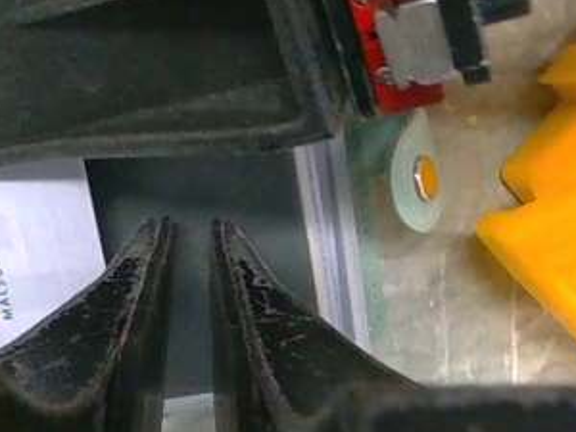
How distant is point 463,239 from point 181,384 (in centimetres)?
8.5

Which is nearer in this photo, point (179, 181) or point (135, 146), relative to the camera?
point (135, 146)

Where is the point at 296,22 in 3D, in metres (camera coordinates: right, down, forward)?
(0.001, -0.022, 0.085)

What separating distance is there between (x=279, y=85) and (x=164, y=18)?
2.0cm

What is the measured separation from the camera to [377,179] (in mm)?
191

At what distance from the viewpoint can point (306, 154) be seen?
0.161 m

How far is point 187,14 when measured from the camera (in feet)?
0.337

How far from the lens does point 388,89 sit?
0.291 ft

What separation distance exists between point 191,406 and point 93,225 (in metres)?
0.058

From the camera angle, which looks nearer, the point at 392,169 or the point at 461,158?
the point at 392,169

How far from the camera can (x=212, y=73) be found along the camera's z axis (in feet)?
0.347

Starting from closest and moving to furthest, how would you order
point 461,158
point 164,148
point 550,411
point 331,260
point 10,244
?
1. point 550,411
2. point 164,148
3. point 10,244
4. point 331,260
5. point 461,158

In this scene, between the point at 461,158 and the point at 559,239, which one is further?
the point at 461,158

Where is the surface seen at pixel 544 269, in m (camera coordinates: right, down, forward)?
(0.057, 0.012, 0.179)

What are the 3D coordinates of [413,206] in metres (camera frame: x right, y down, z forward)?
(0.025, -0.002, 0.159)

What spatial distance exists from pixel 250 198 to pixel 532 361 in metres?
0.110

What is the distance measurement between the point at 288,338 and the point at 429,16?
4.3 cm

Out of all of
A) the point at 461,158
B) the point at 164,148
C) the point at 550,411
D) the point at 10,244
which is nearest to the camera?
the point at 550,411

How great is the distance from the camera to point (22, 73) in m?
0.114

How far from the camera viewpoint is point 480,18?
0.258ft

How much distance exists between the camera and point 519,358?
223 mm

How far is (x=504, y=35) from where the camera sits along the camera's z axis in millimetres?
206

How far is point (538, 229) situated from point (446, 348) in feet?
0.173
